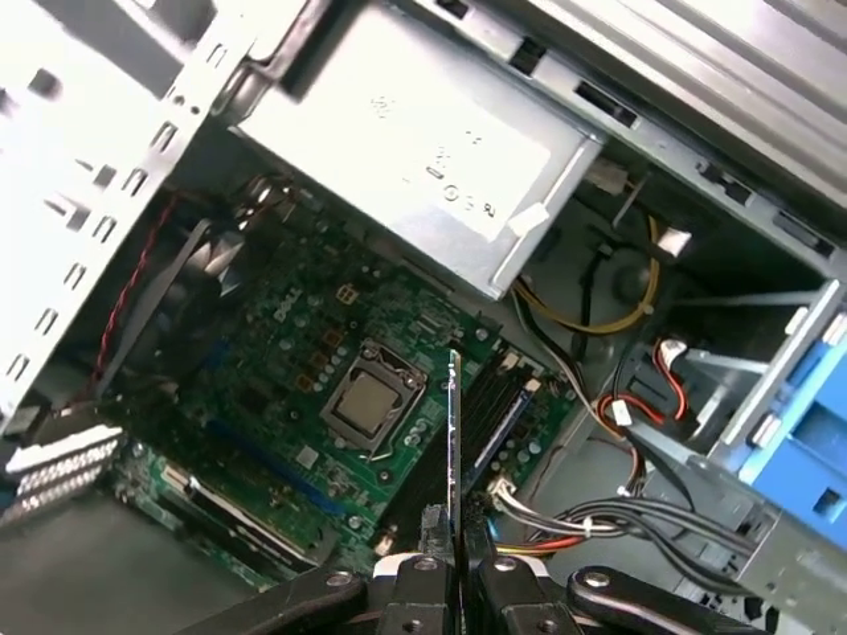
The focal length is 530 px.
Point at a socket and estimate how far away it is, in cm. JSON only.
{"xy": [364, 402], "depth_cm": 35.6}
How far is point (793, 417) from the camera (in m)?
0.201
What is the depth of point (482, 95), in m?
0.214
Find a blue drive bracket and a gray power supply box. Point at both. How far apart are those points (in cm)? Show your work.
Blue drive bracket: at (814, 437), depth ≈ 20.3 cm
Gray power supply box: at (399, 132), depth ≈ 21.6 cm
Gap across the image ≈ 20.4 cm
Depth gap = 21.6 - 20.3 = 1.3 cm
Total distance = √(gap across the image² + depth gap²) = √(20.4² + 1.3²) = 20.4 cm
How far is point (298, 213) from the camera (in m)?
0.348
